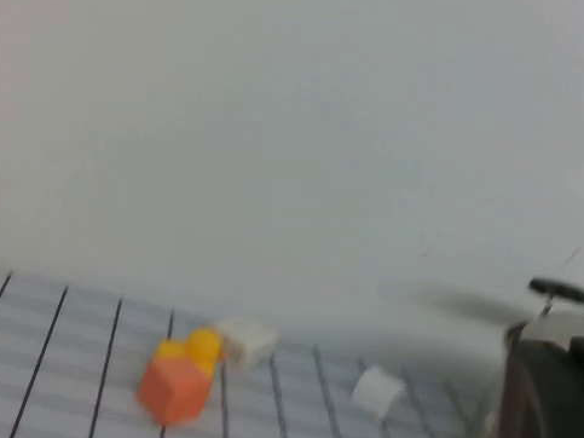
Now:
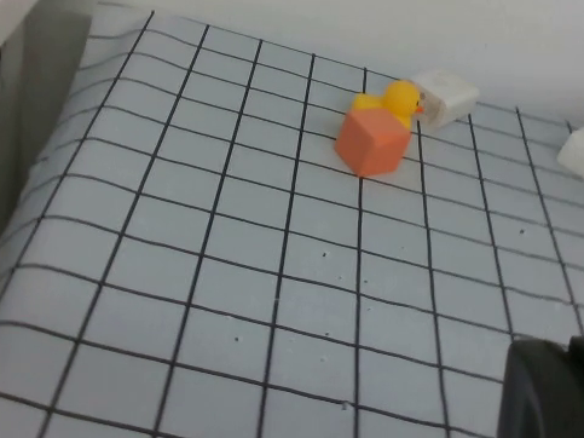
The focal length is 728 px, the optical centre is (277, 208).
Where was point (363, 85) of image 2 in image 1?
[169, 329]
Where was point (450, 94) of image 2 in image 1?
[251, 339]
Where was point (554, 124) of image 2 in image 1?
[349, 361]
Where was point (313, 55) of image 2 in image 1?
[121, 298]
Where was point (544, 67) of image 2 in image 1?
[336, 310]
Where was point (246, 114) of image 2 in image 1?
[45, 362]
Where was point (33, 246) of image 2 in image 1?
out of view
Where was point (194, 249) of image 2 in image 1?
out of view
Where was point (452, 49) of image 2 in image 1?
[254, 293]
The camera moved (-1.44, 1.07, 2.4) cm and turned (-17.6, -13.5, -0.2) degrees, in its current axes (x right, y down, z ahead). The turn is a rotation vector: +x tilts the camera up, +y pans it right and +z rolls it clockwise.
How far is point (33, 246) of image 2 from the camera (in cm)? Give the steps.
Match in image 1: out of view, so can't triangulate
Depth ≈ 40.4 cm
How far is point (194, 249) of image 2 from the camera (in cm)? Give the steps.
Match in image 1: out of view, so can't triangulate
Depth ≈ 42.9 cm
